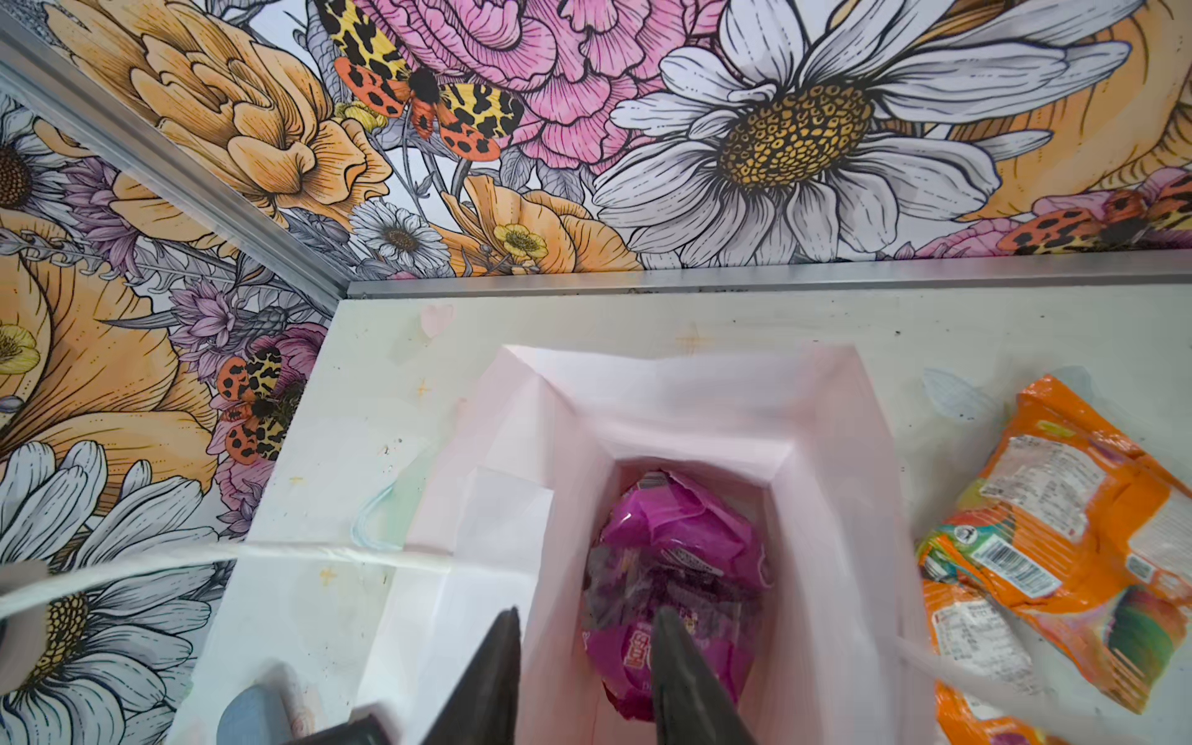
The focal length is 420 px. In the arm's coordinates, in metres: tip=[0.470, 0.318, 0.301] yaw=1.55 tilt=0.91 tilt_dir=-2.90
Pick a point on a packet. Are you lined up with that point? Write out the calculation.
Packet: at (1065, 534)
Spot straight below the gripper: (692, 596)
Error right in the picture ≈ 0.220 m
Error up in the picture ≈ 0.033 m
Picture right, in the arm's axes = (cos(yaw), sin(yaw)) = (cos(1.55), sin(1.55)) = (0.021, 1.000)
Picture up, in the arm's axes = (-sin(yaw), cos(yaw)) = (-1.000, 0.021)
Move = error right × picture right + error up × picture up = 0.220 × (0.021, 1.000) + 0.033 × (-1.000, 0.021) = (-0.028, 0.221) m
Goal = tip + move = (0.470, 0.318) + (-0.028, 0.221) = (0.442, 0.539) m
Distance to move = √((-0.028)² + 0.221²) = 0.223 m
Lined up (within 0.02 m)? 0.223 ≥ 0.02, so no
